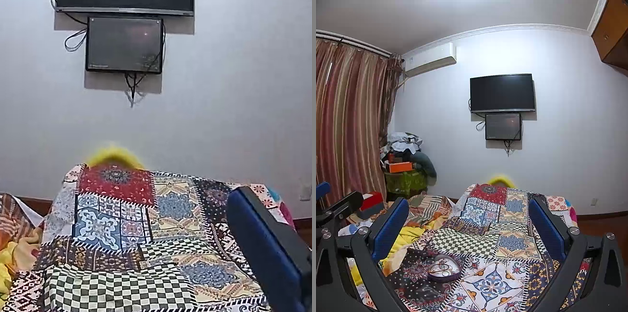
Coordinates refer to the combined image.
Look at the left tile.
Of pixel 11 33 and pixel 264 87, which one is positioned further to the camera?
pixel 264 87

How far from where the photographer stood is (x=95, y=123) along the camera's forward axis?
1.71 meters

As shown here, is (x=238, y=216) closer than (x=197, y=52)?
Yes

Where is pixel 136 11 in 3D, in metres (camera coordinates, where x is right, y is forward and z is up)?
(-0.084, 1.504, 0.732)

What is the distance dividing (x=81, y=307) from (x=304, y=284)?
49.1 centimetres

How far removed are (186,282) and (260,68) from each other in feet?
4.76

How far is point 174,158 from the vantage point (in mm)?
1807

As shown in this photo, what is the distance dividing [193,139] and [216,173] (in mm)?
259

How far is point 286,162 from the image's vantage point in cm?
187.6

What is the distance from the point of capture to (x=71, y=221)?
2.703 ft

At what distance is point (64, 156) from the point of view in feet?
5.73

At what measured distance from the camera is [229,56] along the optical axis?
167.3cm

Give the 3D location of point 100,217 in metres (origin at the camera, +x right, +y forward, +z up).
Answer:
(-0.148, 0.858, -0.170)

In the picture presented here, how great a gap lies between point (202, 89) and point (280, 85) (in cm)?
48.4

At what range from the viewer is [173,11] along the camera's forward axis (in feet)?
4.99

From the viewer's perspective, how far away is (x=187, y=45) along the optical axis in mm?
1636

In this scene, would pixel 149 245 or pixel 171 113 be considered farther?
pixel 171 113
